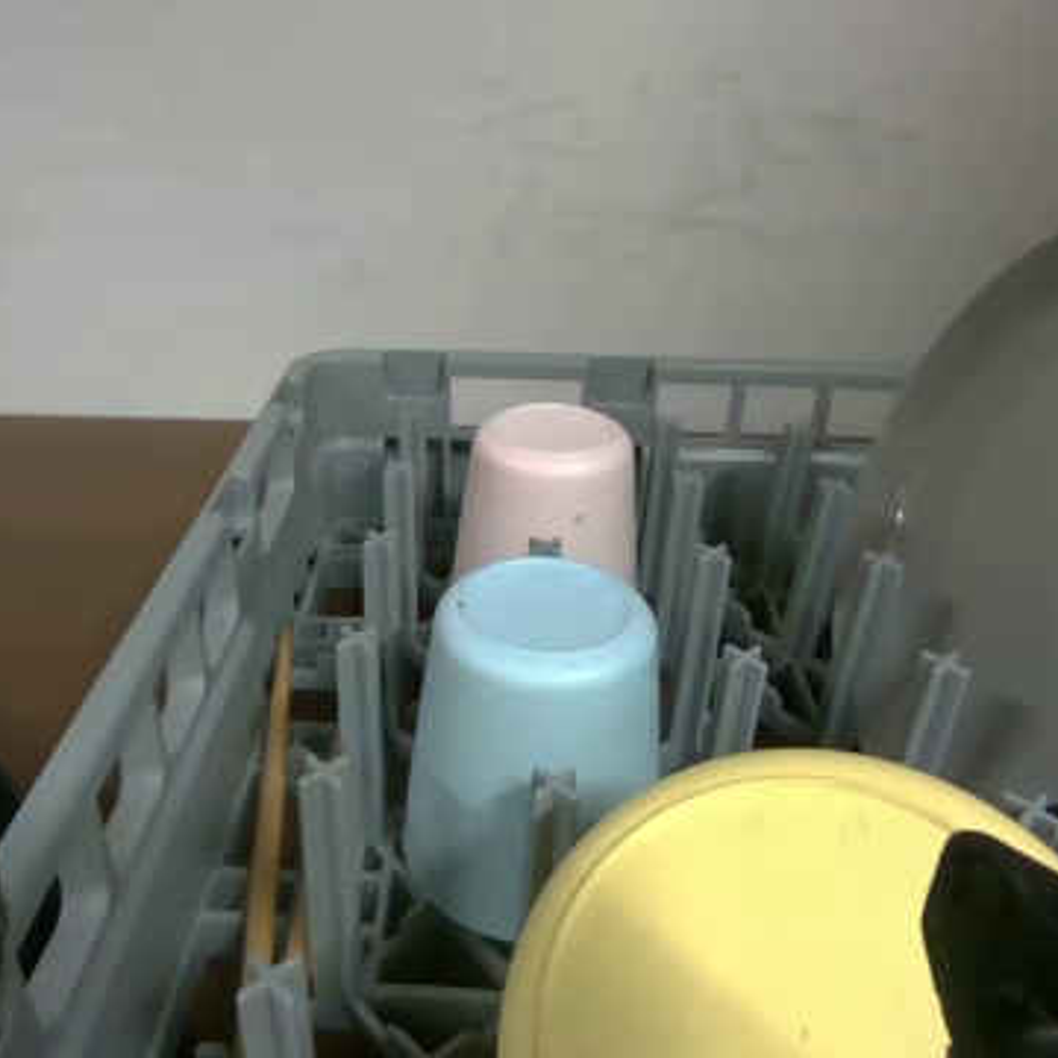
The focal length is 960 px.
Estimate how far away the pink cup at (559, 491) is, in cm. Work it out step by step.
Actual size ~ 6.0 cm
Edges: (465, 489), (632, 494)
Apparent size = sqrt((632 - 465)**2 + (494 - 489)**2) = 167 px
Distance from the camera = focal length * actual size / apparent size = 960 * 6.0 / 167 = 34.5 cm
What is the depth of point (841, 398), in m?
0.44
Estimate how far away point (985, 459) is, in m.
0.33
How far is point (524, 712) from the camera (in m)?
0.24
